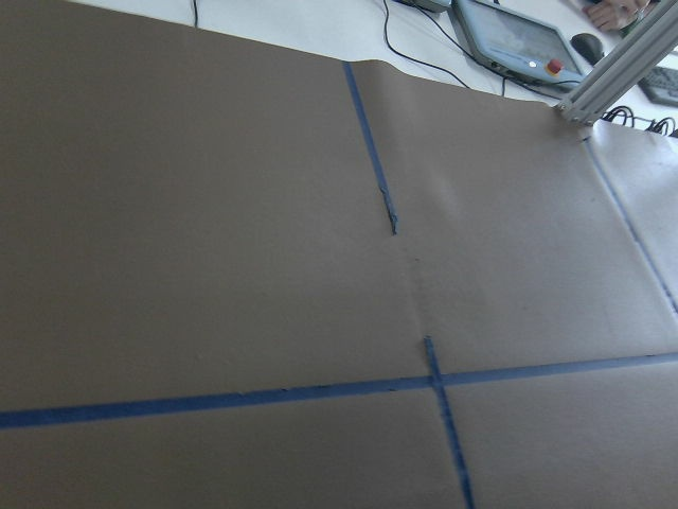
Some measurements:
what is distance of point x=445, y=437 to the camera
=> 39.2 centimeters
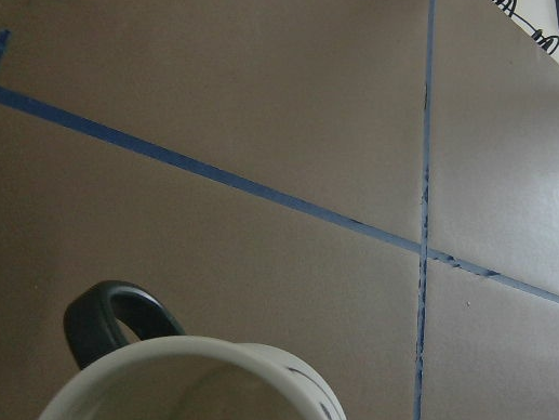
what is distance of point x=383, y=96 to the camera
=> 53.7 centimeters
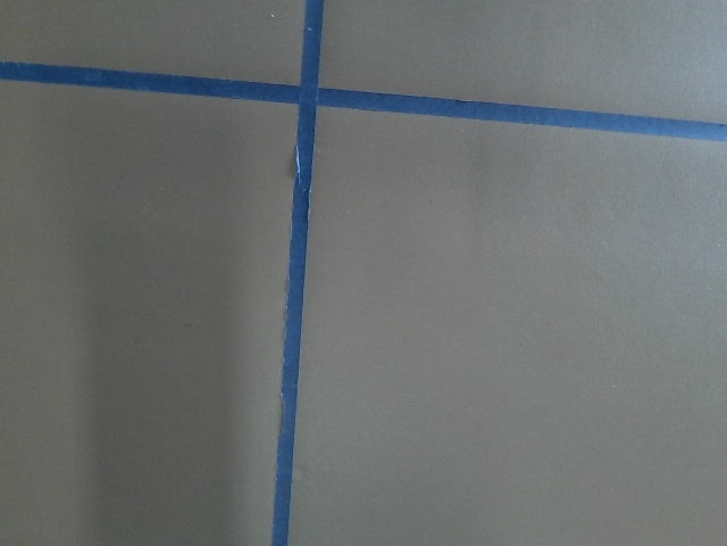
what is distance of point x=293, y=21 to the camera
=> 28.8 centimeters
